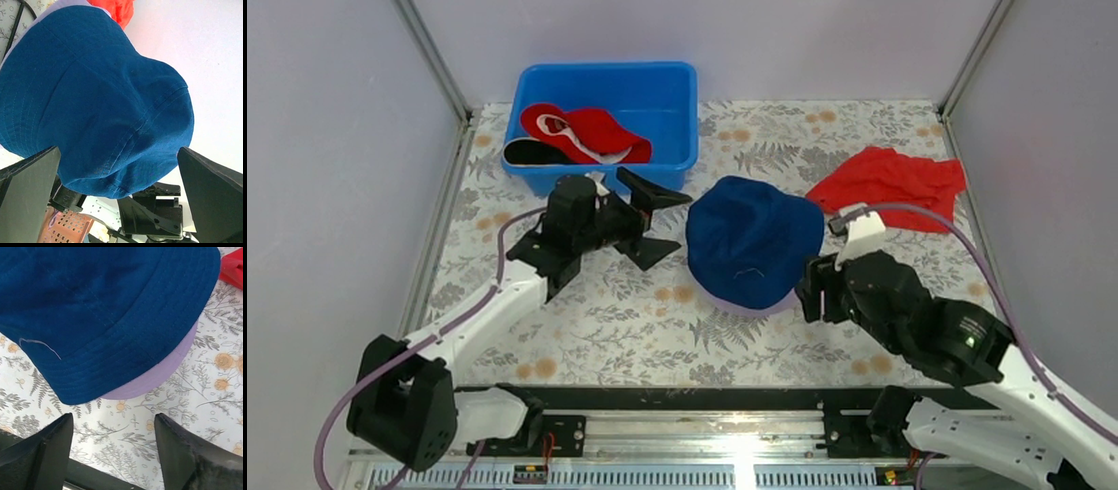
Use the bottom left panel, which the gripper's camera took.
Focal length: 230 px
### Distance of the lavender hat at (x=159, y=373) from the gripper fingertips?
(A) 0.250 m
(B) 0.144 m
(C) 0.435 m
(B) 0.144 m

